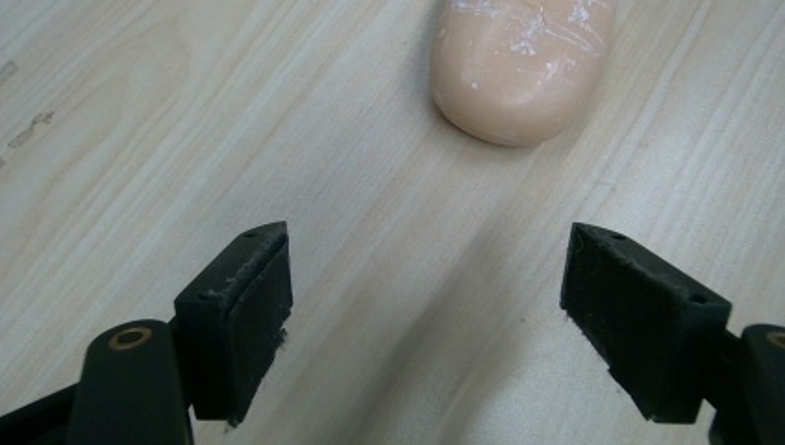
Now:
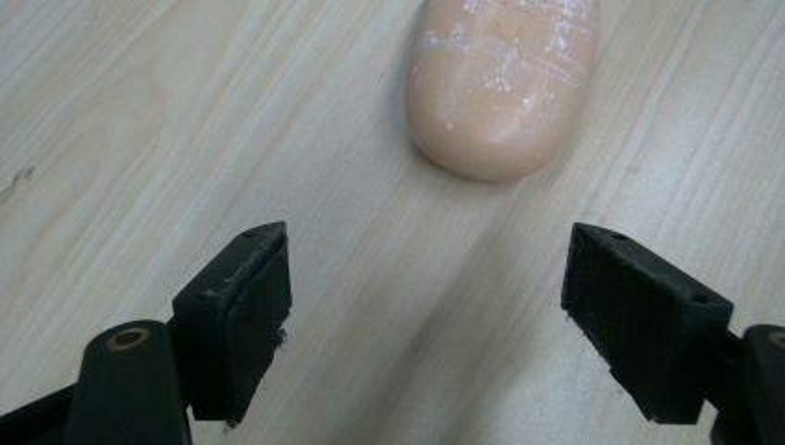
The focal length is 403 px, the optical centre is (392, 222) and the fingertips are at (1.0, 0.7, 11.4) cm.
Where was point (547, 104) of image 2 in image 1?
[568, 70]
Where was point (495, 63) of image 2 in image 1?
[521, 28]
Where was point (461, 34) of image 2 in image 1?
[489, 1]
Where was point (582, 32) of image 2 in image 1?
[603, 6]
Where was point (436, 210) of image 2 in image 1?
[454, 172]
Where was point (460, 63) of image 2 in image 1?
[487, 27]
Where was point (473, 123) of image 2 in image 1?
[497, 83]
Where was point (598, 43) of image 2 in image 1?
[616, 21]
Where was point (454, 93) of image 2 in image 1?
[480, 54]
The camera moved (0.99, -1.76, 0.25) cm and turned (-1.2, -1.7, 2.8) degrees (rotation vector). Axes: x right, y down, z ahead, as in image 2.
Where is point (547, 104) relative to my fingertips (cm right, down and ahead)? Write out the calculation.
Same point in image 1: (568, 70)
Lens distortion: small
Corrected for the turn = (568, 70) rotated by (1.2, 1.7, -2.8) degrees = (576, 49)
Disparity in y = 49 − 104 = -55 px
Pixels from centre = 49 − 222 = -173 px
Depth = (focal length × move down − pixels from centre × move ahead) / disparity = (403 × (-1.76) − (-173) × 0.25) / (-55) = (-709.28 − (-43.25)) / (-55) = -666.03 / (-55) = 12.1 cm
Right of the camera = (x − centre x) × depth / focal length = (547 − 392) × 12.1 / 403 = 4.7 cm
Down from the camera = (y − centre y) × depth / focal length = (104 − 222) × 12.1 / 403 = -3.5 cm
From the fingertips = (right, down, depth) − fingertips = (4.7, -3.5, 12.1) − (1.0, 0.7, 11.4) = (3.7, -4.2, 0.7) cm
Is that point where the fingertips would close? no
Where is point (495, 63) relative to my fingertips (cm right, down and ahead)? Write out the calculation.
Same point in image 1: (521, 28)
Lens distortion: small
Corrected for the turn = (521, 28) rotated by (1.2, 1.7, -2.8) degrees = (526, 9)
Disparity in y = 9 − 63 = -54 px
Pixels from centre = 9 − 222 = -213 px
Depth = (focal length × move down − pixels from centre × move ahead) / disparity = (403 × (-1.76) − (-213) × 0.25) / (-54) = (-709.28 − (-53.25)) / (-54) = -656.03 / (-54) = 12.1 cm
Right of the camera = (x − centre x) × depth / focal length = (495 − 392) × 12.1 / 403 = 3.1 cm
Down from the camera = (y − centre y) × depth / focal length = (63 − 222) × 12.1 / 403 = -4.8 cm
From the fingertips = (right, down, depth) − fingertips = (3.1, -4.8, 12.1) − (1.0, 0.7, 11.4) = (2.1, -5.5, 0.7) cm
Is that point where the fingertips would close? no
